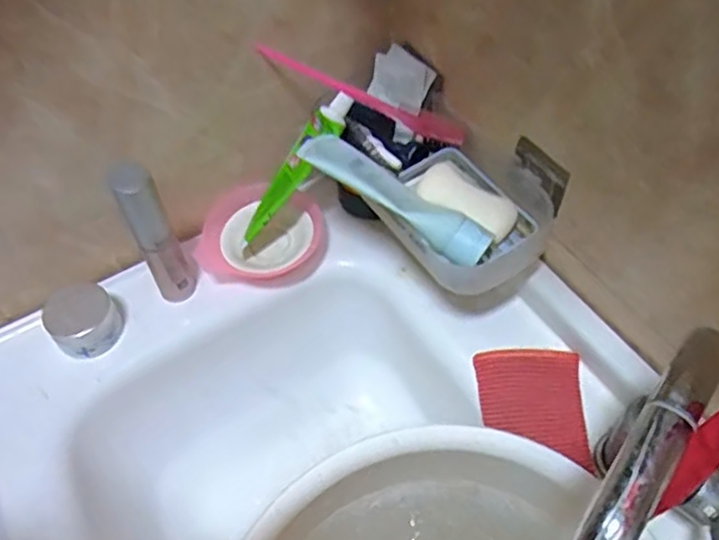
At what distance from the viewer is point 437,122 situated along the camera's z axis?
2.007 ft

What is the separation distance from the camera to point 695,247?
444 mm

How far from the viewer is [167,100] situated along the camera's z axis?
21.91 inches

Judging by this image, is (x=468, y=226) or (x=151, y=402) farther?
(x=151, y=402)

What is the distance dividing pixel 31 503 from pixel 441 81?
511 millimetres

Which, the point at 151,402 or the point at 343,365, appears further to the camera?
the point at 343,365

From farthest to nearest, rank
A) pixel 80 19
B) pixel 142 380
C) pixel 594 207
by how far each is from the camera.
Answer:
pixel 142 380 → pixel 594 207 → pixel 80 19

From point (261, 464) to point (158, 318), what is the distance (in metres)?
0.179

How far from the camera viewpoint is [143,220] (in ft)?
1.762

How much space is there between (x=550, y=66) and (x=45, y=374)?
48.4 cm

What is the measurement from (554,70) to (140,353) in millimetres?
425

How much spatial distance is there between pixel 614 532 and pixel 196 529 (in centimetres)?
46.8

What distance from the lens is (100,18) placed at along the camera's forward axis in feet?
1.553

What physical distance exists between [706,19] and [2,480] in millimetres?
607

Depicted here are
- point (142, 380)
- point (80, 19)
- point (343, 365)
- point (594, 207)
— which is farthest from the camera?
point (343, 365)

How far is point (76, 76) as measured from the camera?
1.599 ft

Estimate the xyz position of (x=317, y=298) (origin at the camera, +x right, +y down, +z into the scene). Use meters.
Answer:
(-0.041, 0.028, 0.651)

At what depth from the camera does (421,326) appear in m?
0.653

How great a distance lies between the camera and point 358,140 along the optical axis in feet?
2.005

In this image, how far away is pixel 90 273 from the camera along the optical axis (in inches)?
25.26

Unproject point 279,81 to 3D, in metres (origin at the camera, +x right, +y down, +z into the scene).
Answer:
(-0.074, -0.173, 0.614)

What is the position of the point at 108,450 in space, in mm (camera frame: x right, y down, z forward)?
(-225, 162, 598)

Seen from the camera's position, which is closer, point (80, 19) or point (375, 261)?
point (80, 19)
